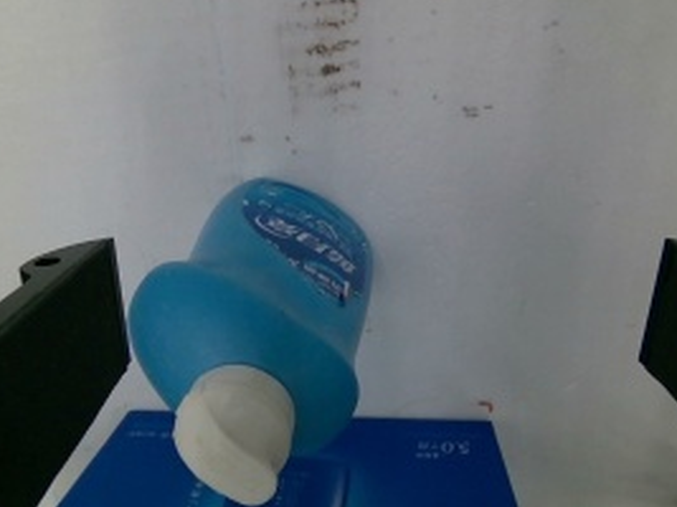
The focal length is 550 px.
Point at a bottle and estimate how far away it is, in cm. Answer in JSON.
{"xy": [247, 315], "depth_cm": 17.1}
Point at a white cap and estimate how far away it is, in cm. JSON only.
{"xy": [234, 409], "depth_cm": 14.5}
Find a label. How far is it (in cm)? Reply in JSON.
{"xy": [313, 237], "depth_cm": 25.3}
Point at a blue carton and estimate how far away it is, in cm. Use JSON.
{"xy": [404, 487], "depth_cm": 30.3}
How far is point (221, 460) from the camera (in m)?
0.142
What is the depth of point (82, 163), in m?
0.325
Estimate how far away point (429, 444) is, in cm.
33.6
